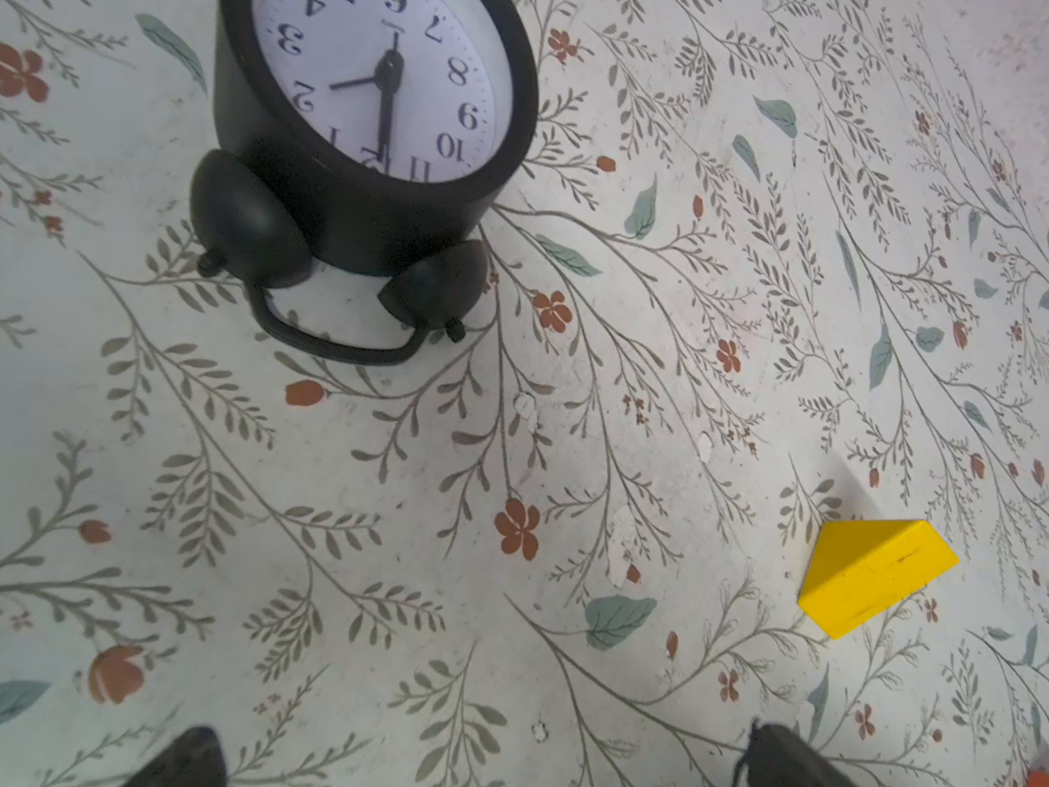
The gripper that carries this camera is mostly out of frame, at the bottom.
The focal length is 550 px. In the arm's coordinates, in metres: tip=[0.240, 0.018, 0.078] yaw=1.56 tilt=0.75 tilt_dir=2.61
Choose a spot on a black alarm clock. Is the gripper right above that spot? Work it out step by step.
Black alarm clock: at (377, 76)
Going straight down, the gripper lands at: (378, 671)
Error right in the image ~ -0.013 m
Error up in the image ~ 0.154 m
Image right, in the arm's axes = (cos(yaw), sin(yaw)) = (cos(1.56), sin(1.56)) = (0.011, 1.000)
Image up, in the arm's axes = (-sin(yaw), cos(yaw)) = (-1.000, 0.011)
Move = error right * image right + error up * image up = -0.013 * (0.011, 1.000) + 0.154 * (-1.000, 0.011) = (-0.154, -0.011) m
Goal = tip + move = (0.240, 0.018) + (-0.154, -0.011) = (0.086, 0.007) m
Length of the move = sqrt((-0.154)**2 + (-0.011)**2) = 0.154 m
Lined up (within 0.02 m)? 0.154 >= 0.02, so no
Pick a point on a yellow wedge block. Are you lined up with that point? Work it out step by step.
Yellow wedge block: at (875, 559)
Going straight down, the gripper lands at: (378, 671)
Error right in the image ~ 0.201 m
Error up in the image ~ 0.027 m
Image right, in the arm's axes = (cos(yaw), sin(yaw)) = (cos(1.56), sin(1.56)) = (0.011, 1.000)
Image up, in the arm's axes = (-sin(yaw), cos(yaw)) = (-1.000, 0.011)
Move = error right * image right + error up * image up = 0.201 * (0.011, 1.000) + 0.027 * (-1.000, 0.011) = (-0.025, 0.201) m
Goal = tip + move = (0.240, 0.018) + (-0.025, 0.201) = (0.215, 0.219) m
Length of the move = sqrt((-0.025)**2 + 0.201**2) = 0.203 m
Lined up (within 0.02 m)? 0.203 >= 0.02, so no
